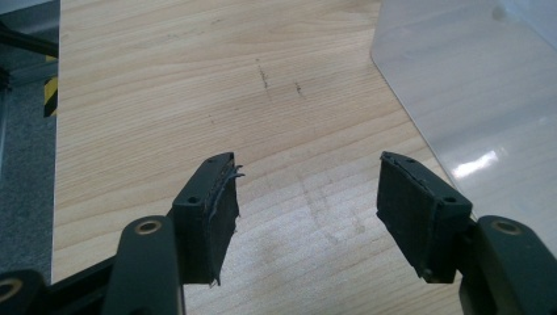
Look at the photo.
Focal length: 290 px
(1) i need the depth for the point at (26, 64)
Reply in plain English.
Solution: The depth is 42.9 in.
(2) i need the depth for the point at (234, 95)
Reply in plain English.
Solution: The depth is 8.0 in.
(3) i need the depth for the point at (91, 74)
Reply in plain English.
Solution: The depth is 8.7 in.
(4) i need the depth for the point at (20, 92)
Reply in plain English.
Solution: The depth is 40.6 in.
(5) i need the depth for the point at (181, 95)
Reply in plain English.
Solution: The depth is 8.1 in.
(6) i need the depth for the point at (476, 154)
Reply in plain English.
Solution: The depth is 5.6 in.
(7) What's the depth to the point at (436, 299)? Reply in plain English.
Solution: 5.4 in, roughly.
